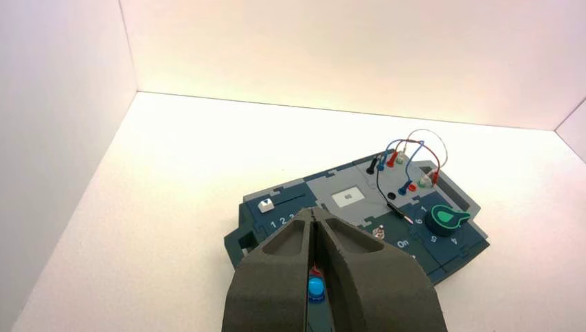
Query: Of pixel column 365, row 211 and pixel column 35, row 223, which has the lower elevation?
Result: pixel column 35, row 223
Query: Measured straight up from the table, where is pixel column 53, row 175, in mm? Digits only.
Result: 78
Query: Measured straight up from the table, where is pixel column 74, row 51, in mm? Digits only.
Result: 184
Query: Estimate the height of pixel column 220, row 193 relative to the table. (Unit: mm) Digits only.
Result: 0
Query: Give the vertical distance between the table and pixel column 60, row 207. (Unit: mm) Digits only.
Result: 33
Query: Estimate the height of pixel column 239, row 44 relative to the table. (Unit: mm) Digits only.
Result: 138
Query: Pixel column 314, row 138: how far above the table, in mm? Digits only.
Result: 0
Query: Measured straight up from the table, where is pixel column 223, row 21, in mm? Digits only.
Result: 181
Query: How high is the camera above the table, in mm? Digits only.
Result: 438
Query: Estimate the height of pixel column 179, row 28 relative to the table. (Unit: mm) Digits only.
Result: 157
